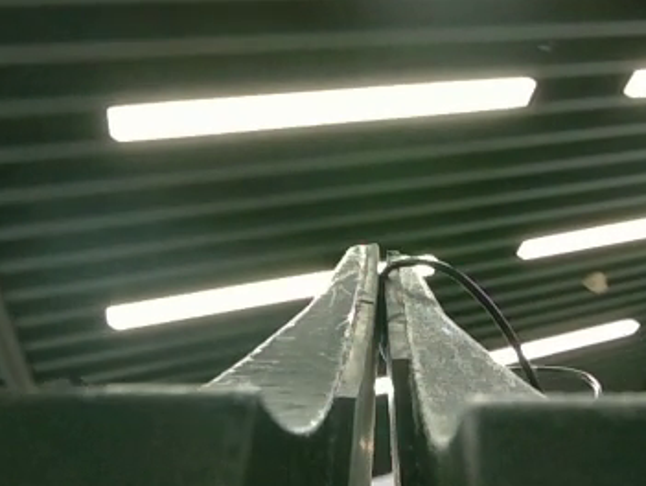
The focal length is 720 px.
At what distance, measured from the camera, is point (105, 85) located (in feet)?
5.420

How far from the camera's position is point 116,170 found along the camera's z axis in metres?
1.853

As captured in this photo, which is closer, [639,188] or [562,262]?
[639,188]

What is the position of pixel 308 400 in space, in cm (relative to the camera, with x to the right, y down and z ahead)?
(-0.1, 1.6, 7.5)

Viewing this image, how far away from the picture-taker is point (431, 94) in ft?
6.406

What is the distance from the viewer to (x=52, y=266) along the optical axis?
2.064 metres

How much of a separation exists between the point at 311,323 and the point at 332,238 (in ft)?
7.459

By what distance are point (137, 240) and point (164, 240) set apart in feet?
0.253

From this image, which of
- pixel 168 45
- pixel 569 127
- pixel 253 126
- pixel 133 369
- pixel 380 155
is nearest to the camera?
pixel 168 45

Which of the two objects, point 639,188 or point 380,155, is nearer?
point 380,155

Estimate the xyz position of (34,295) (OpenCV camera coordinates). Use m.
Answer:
(-0.811, 0.144, 2.132)

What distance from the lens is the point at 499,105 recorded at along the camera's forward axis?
2.060 metres

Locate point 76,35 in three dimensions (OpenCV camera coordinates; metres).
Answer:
(-0.510, -0.431, 1.514)

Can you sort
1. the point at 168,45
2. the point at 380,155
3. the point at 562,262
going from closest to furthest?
the point at 168,45
the point at 380,155
the point at 562,262

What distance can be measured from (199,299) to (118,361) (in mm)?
402

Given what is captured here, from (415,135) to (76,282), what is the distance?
42.00 inches

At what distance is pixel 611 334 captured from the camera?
3.672 m

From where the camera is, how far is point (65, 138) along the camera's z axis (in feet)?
5.659

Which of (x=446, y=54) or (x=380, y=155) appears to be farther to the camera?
(x=380, y=155)

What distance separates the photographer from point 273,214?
219.4cm

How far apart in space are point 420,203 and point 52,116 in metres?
1.175

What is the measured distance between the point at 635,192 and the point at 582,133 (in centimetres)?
59.1

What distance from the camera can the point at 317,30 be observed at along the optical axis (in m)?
1.666
